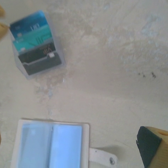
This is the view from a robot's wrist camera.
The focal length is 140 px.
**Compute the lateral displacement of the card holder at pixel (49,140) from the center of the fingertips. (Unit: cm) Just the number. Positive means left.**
4

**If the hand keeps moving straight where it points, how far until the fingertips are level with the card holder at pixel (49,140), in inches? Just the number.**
5

